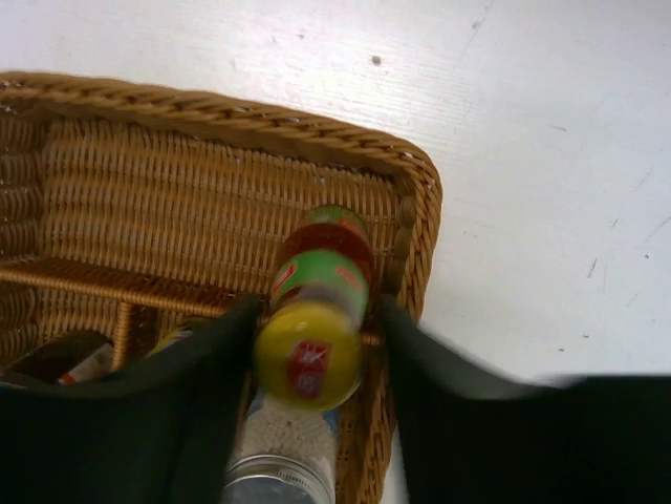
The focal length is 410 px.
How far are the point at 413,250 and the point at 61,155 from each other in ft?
0.85

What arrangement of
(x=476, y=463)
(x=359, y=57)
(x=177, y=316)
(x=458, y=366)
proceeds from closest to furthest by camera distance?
(x=476, y=463) → (x=458, y=366) → (x=359, y=57) → (x=177, y=316)

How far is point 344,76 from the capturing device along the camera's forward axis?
0.29 metres

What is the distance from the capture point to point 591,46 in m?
0.29

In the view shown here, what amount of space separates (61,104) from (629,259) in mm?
412

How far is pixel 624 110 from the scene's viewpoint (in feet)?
0.98

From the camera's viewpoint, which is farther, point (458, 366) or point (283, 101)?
point (283, 101)

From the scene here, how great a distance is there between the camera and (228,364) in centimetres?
10.4

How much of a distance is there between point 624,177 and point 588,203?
0.103 ft

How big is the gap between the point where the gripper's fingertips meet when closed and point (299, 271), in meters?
0.03

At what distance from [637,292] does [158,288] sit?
363 millimetres

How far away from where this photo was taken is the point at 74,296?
0.32 meters

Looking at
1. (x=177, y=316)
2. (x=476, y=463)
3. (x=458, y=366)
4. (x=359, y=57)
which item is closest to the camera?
(x=476, y=463)

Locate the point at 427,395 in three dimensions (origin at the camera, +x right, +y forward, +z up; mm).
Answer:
(16, 71, -24)

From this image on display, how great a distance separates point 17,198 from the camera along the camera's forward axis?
0.908 feet

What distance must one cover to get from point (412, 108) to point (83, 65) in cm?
23.8

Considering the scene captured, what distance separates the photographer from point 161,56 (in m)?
0.29

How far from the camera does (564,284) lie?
1.050ft

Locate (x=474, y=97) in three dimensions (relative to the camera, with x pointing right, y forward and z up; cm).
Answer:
(10.0, 29.6, 11.7)

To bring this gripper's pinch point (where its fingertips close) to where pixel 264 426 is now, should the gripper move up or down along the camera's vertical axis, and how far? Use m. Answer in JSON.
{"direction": "down", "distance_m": 0.066}

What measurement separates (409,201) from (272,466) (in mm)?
174

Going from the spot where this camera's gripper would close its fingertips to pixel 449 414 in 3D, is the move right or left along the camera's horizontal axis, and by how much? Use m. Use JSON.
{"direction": "right", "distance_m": 0.022}

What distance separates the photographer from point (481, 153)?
303 mm

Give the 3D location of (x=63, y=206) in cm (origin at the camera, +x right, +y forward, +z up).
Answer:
(-20.2, 30.2, 3.9)

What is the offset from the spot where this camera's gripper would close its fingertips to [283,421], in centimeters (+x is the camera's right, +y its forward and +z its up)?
(-2.0, 5.7, -6.6)

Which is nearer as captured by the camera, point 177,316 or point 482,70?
point 482,70
